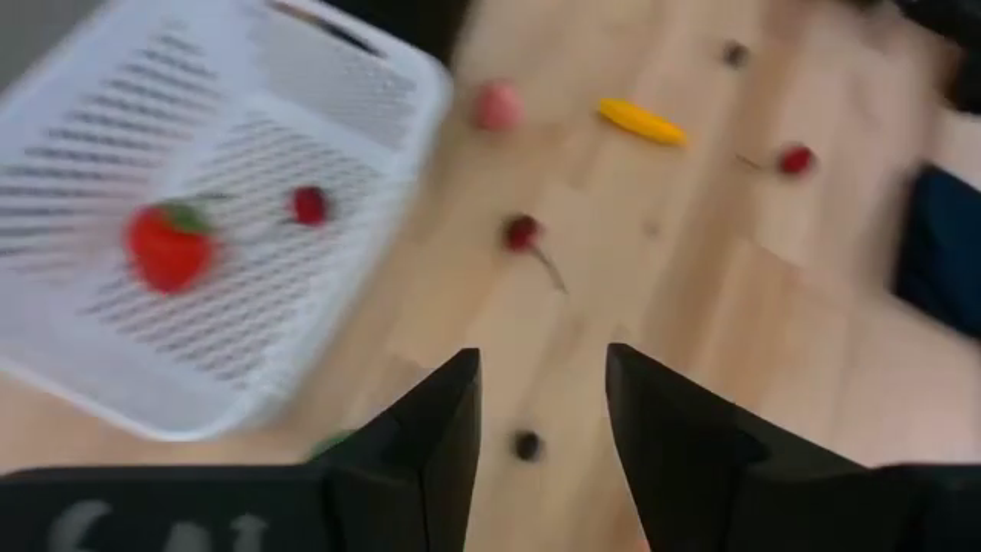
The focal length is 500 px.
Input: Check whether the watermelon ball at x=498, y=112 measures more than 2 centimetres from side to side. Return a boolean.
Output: true
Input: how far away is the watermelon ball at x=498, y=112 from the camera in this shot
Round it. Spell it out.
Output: thirty-two centimetres
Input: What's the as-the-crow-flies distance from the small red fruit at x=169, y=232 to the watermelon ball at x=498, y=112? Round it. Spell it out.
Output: twenty centimetres
